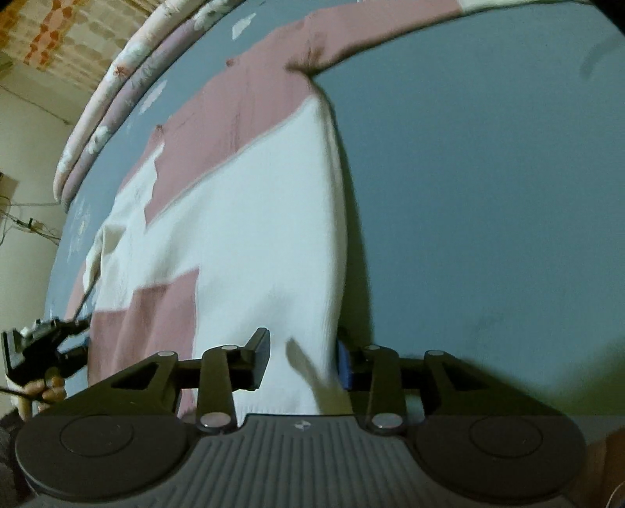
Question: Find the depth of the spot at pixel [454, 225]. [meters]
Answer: 0.144

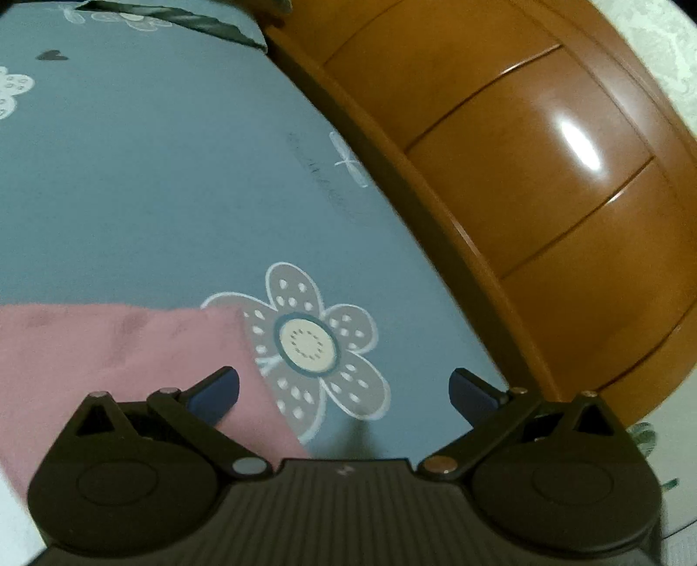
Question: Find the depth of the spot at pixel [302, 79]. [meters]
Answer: 0.531

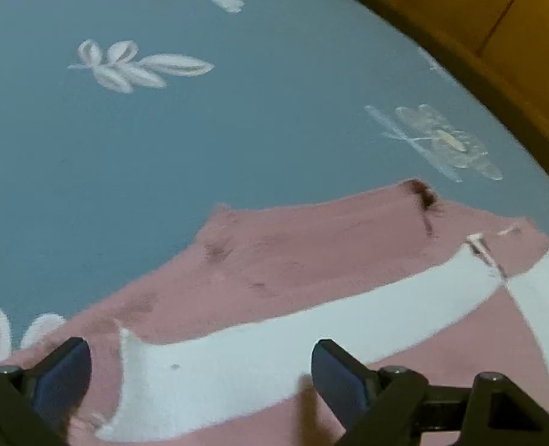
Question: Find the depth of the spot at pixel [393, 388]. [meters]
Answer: 0.098

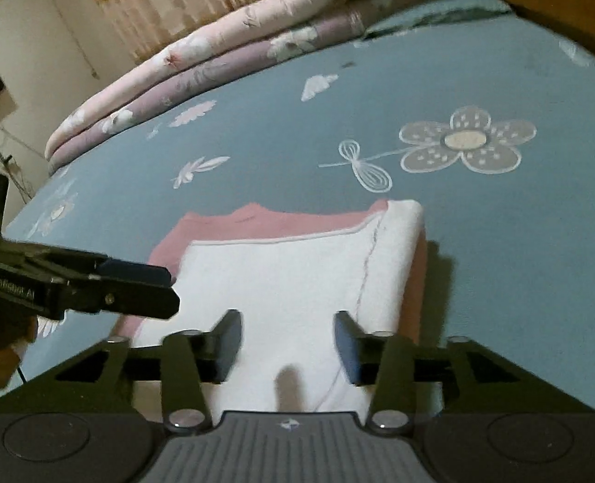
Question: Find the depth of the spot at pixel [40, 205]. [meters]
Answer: 0.984

